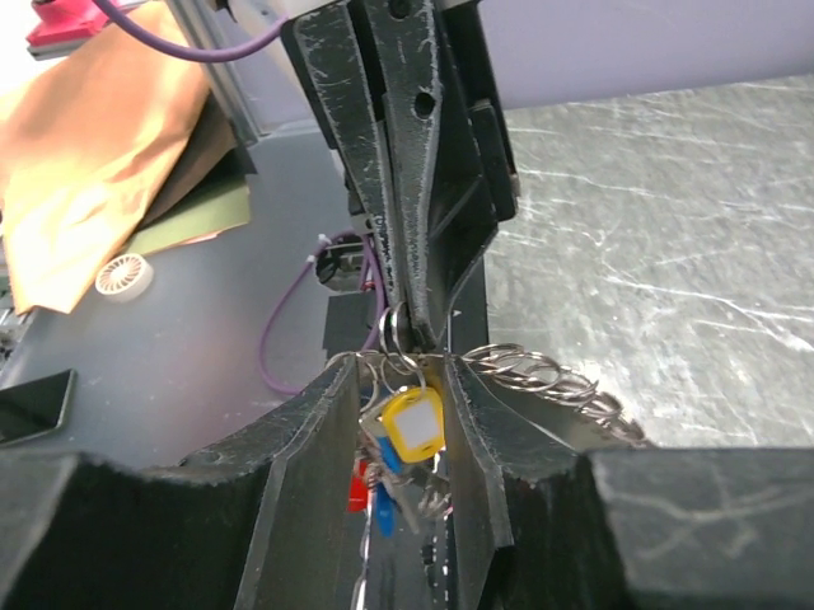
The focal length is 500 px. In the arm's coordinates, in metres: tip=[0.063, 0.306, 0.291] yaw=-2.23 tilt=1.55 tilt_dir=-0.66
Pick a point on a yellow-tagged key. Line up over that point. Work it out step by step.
Yellow-tagged key: at (413, 412)
Going straight down, the gripper lands at: (411, 397)
Gap right in the image ≈ 0.000 m
Gap up in the image ≈ -0.004 m
Image right, in the arm's axes = (cos(yaw), sin(yaw)) = (cos(-2.23), sin(-2.23)) = (-0.612, -0.790)
Image up, in the arm's axes = (-sin(yaw), cos(yaw)) = (0.790, -0.612)
Move = gap right × image right + gap up × image up = 0.000 × (-0.612, -0.790) + (-0.004) × (0.790, -0.612) = (-0.003, 0.002) m
New position = tip + move = (0.063, 0.306) + (-0.003, 0.002) = (0.060, 0.308) m
Distance to move = √((-0.003)² + 0.002²) = 0.004 m
Lined up to begin with (within 0.02 m)? 0.004 < 0.02, so yes
